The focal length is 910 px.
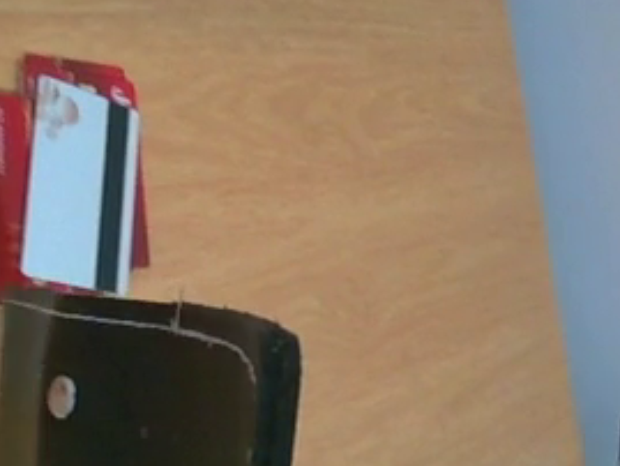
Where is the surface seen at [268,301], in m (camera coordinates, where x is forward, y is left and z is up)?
(0.467, 0.022, -0.036)

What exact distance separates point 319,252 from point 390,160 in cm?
9.4

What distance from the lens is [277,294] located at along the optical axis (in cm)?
47.2

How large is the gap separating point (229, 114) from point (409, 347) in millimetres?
189

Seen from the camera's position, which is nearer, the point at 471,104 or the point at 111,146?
the point at 111,146

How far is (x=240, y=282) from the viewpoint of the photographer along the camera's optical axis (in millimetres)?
454

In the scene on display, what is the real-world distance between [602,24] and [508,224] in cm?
17.3

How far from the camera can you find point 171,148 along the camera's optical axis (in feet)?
1.413

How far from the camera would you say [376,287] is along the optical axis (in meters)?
0.537

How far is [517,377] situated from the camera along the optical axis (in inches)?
25.58

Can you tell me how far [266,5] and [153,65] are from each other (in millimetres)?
95

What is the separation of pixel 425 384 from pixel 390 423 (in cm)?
4.3

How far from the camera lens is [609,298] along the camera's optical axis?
2.368 feet

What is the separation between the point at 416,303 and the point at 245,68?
18.7 cm

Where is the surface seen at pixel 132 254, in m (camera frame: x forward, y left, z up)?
(0.397, 0.079, -0.010)

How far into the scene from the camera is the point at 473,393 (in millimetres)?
602

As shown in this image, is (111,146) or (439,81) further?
(439,81)

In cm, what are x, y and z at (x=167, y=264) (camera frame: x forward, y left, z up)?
(41.8, 6.7, -1.5)

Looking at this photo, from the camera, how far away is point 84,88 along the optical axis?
15.44 inches

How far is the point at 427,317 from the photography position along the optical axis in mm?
573
